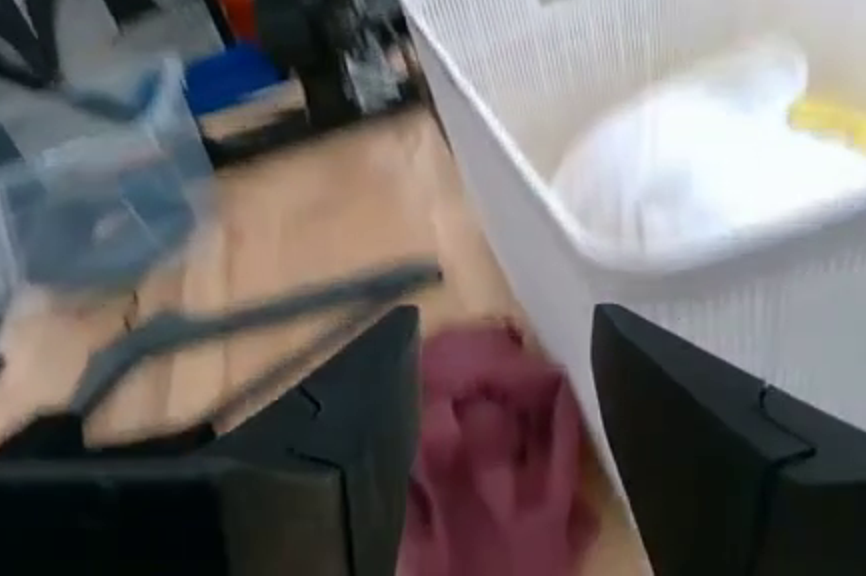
The maroon cloth at [503, 523] sits 9.2 in from the gripper's fingertips.
